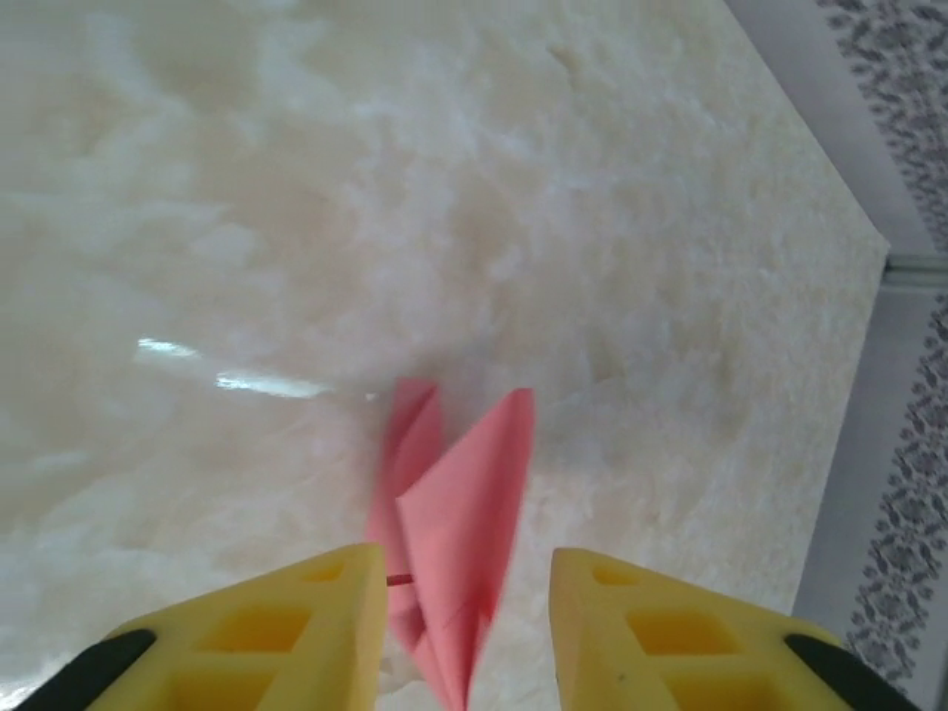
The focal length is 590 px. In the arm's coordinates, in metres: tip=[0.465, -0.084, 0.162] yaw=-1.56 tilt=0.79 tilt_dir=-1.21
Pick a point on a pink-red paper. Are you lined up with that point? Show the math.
Pink-red paper: pixel (446, 511)
Spot straight below the gripper: (174, 394)
Offset right in the image ≈ 0.079 m
Offset up in the image ≈ -0.052 m
Image right, in the arm's axes = (cos(yaw), sin(yaw)) = (cos(-1.56), sin(-1.56)) = (0.011, -1.000)
Image up, in the arm's axes = (-sin(yaw), cos(yaw)) = (1.000, 0.011)
Move = offset right · image right + offset up · image up = 0.079 · (0.011, -1.000) + (-0.052) · (1.000, 0.011) = (-0.051, -0.080) m
Target = tip + move = (0.465, -0.084) + (-0.051, -0.080) = (0.414, -0.164) m
Distance to move = √((-0.051)² + (-0.080)²) = 0.095 m
Lined up (within 0.02 m)? 0.095 ≥ 0.02, so no
